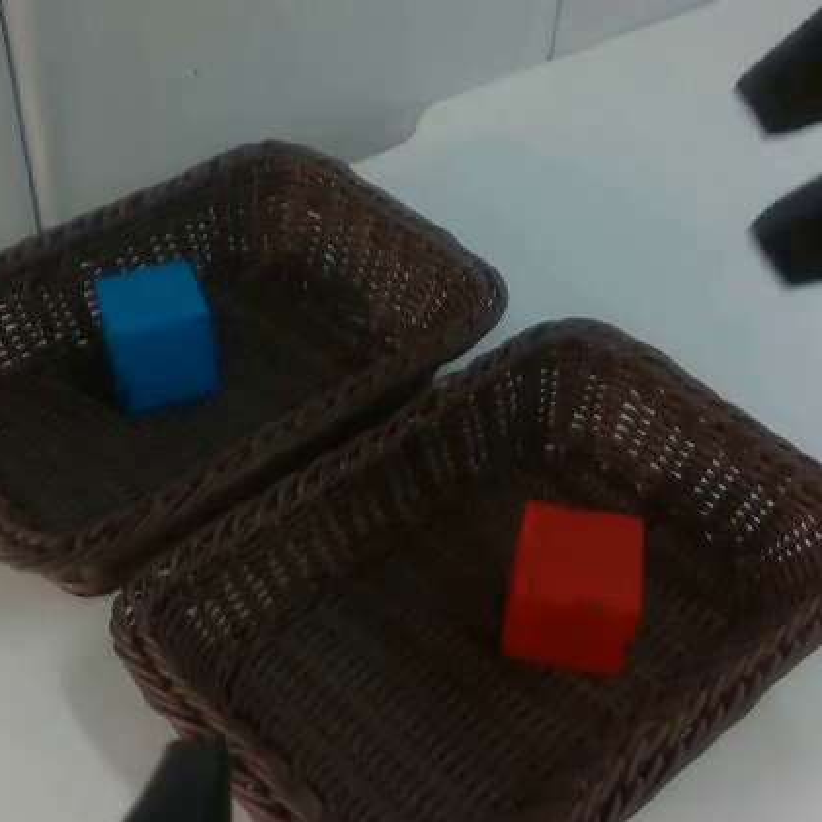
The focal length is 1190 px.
Ignoring the half of the frame that the red cube located at 575,604 is missing from, which half remains to look at, right or left?
[1] left
[2] right
[2]
A robot computes the horizontal offset from the blue cube located at 153,311 to the red cube located at 575,604 in image pixels, with x increasing rightward. Is that offset positive or negative?
[1] negative
[2] positive
[2]
